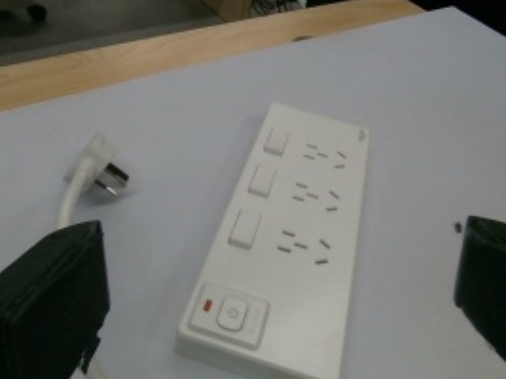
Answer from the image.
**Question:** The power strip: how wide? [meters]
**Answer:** 0.084 m

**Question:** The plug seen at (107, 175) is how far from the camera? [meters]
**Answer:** 0.279 m

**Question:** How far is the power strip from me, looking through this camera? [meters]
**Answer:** 0.217 m

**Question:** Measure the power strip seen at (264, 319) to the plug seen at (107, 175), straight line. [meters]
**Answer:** 0.146 m

